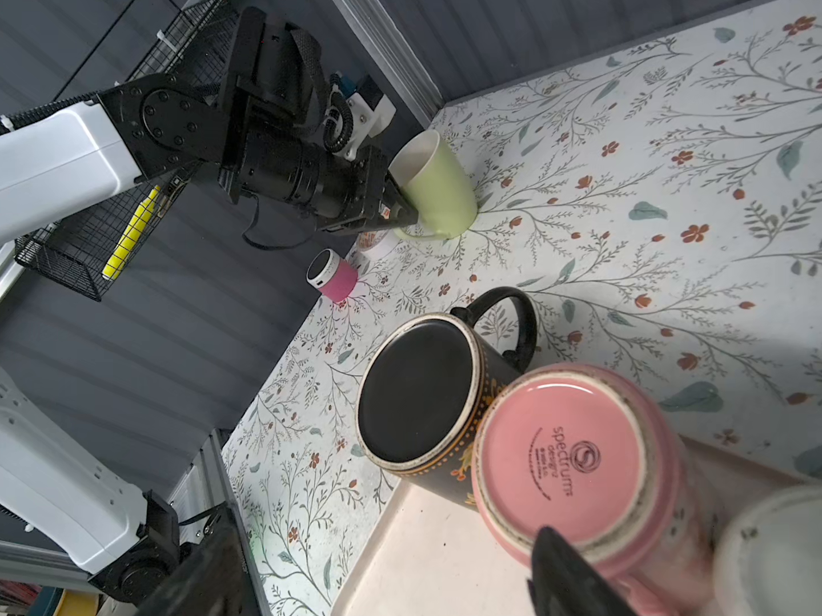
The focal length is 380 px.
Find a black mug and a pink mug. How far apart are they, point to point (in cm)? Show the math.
Black mug: at (437, 375), depth ≈ 23.8 cm
Pink mug: at (582, 466), depth ≈ 15.6 cm
Gap across the image ≈ 5.4 cm
Depth gap = 23.8 − 15.6 = 8.2 cm
Straight-line distance = √(gap across the image² + depth gap²) = √(5.4² + 8.2²) = 9.8 cm
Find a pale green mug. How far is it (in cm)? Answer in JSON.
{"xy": [426, 170], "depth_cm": 41.3}
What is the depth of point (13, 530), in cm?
60.6
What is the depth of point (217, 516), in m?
0.548
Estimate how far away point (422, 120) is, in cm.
79.7
